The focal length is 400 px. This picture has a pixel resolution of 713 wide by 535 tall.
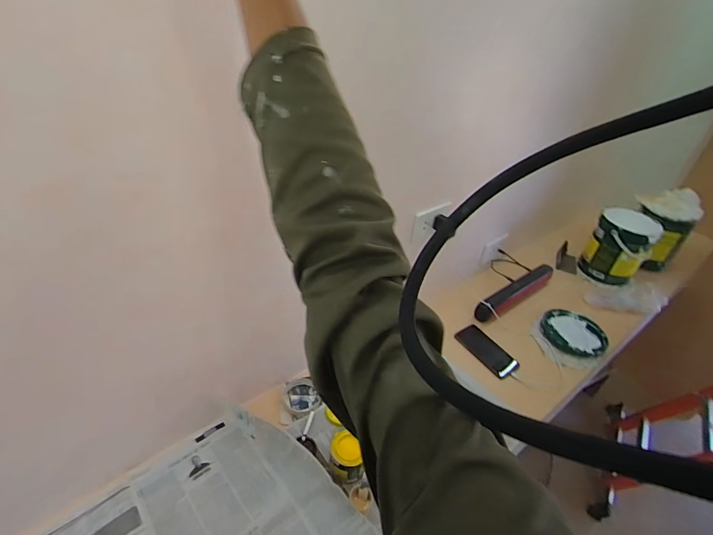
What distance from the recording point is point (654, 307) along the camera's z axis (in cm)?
117.1

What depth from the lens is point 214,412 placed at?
0.833 m

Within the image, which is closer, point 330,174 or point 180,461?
point 330,174

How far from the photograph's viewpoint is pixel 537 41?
592 millimetres

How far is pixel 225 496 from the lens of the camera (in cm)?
72.6

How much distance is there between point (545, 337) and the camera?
1067 mm

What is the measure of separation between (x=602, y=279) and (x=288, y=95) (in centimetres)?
128.9

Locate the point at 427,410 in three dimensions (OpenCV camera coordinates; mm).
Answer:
(43, 87, 241)

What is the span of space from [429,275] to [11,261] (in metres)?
0.882

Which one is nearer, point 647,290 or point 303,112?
point 303,112

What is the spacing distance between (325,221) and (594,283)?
1.253 meters

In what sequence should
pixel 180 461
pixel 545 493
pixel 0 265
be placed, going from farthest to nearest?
1. pixel 180 461
2. pixel 0 265
3. pixel 545 493

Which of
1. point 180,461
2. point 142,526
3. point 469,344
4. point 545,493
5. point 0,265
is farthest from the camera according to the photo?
point 469,344

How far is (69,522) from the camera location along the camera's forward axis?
684 mm

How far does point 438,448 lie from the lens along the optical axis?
9.17 inches

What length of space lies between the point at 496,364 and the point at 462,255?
324 millimetres

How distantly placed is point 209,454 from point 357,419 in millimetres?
660

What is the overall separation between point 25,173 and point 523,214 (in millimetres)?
1333

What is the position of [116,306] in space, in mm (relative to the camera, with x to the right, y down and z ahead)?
(-426, 70, 704)

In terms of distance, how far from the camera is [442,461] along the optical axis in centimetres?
22.9

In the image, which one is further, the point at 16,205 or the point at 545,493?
the point at 16,205

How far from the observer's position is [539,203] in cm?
134.6

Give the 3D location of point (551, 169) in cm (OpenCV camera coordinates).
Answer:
(63.8, -32.1, 129.6)
